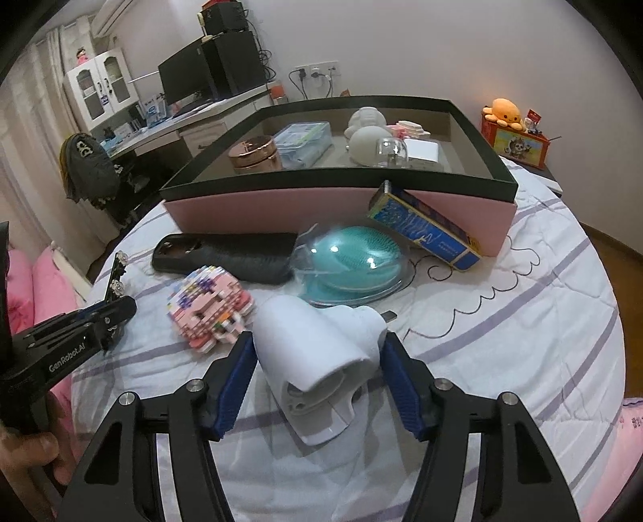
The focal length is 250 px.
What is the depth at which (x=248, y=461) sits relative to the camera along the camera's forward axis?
0.095m

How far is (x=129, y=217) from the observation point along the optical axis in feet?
4.963

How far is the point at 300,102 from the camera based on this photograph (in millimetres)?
299

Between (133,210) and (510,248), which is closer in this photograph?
(510,248)

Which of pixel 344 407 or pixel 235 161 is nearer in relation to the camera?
pixel 344 407

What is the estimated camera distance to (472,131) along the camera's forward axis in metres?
0.170

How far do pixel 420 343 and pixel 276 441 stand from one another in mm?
90

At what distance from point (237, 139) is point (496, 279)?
0.324 m

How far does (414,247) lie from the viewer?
16.6cm

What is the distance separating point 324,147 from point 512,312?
0.262 metres

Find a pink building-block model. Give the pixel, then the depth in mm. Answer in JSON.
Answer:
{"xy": [209, 309], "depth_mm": 138}

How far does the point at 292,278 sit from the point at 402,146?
5.34 inches

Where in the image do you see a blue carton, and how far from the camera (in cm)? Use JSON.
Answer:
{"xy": [425, 229], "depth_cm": 13.1}

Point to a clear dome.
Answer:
(354, 257)

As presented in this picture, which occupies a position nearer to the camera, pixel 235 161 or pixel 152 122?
pixel 235 161

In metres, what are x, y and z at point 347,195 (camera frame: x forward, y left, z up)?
(0.146, -0.019, 0.049)

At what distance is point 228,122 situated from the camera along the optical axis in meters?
0.909

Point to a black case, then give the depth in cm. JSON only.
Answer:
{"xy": [228, 250], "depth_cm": 18.1}

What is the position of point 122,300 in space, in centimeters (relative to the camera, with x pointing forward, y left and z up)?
(16.2, 16.5, -2.1)

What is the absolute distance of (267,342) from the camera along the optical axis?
0.092 metres

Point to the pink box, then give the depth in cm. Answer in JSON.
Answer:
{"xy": [321, 209], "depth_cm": 16.0}

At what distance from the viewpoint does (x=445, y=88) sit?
836 millimetres

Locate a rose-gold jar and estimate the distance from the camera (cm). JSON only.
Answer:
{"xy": [254, 154], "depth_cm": 19.3}
